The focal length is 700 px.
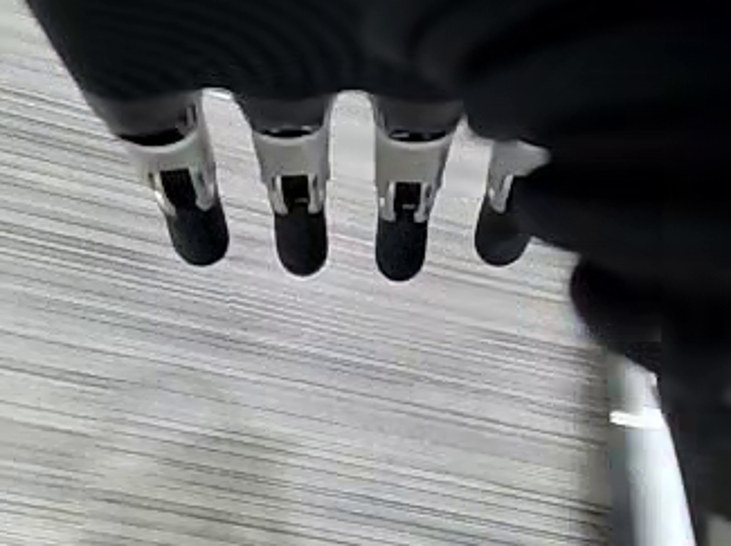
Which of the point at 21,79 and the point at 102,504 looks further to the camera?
the point at 21,79

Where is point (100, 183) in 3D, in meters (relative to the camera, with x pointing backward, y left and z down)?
(-0.690, 0.250, -0.084)

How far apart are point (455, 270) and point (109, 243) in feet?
1.092

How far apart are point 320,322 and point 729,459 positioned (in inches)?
24.00

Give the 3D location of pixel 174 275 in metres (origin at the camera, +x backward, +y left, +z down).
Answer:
(-0.659, 0.175, 0.003)

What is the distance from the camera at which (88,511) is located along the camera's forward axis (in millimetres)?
555

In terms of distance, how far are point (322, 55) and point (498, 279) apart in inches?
25.51

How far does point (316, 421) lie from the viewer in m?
0.618

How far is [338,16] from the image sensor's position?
0.076 meters

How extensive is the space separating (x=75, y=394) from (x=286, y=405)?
17.7cm

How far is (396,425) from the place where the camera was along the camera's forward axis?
62.8 cm

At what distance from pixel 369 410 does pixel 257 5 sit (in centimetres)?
57.5

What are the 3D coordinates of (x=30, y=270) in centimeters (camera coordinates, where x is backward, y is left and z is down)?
(-63.9, 29.6, 0.0)

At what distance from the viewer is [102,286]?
64.3cm

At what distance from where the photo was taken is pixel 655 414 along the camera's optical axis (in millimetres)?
529

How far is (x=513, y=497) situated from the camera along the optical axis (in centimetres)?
61.4

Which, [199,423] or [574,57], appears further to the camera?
[199,423]

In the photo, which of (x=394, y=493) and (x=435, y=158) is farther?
(x=394, y=493)

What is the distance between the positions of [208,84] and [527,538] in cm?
59.3

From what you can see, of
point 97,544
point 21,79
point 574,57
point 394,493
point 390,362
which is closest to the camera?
point 574,57

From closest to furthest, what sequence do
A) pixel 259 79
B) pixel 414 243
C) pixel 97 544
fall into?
pixel 259 79
pixel 414 243
pixel 97 544

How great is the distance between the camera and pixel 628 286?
2.58 inches

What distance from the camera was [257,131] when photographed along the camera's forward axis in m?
0.154
